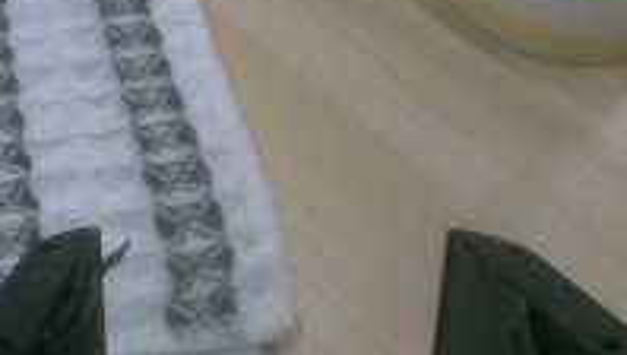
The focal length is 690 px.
Could you check which is nearer to the camera, point (17, 217) or point (438, 134)?
A: point (438, 134)
B: point (17, 217)
=> B
what is distance of point (239, 337) to the camera
A: 312 millimeters
B: 127 millimeters
C: 199 millimeters
D: 488 millimeters
=> B
Camera-to-point (42, 166) range?
A: 27 millimeters
B: 82 millimeters
C: 47 millimeters
D: 143 millimeters
=> D
what depth is point (185, 106) at
A: 157 millimeters
B: 237 millimeters
=> A
How far from point (612, 125) is point (438, 134)?
A: 207 millimeters
B: 72 millimeters
C: 122 millimeters
D: 42 millimeters
=> D
the depth at point (619, 204)?
A: 725 millimeters
B: 161 millimeters
C: 76 millimeters
D: 342 millimeters
=> B
distance from camera to point (612, 125)?
A: 82 millimeters
B: 174 millimeters
C: 368 millimeters
=> B
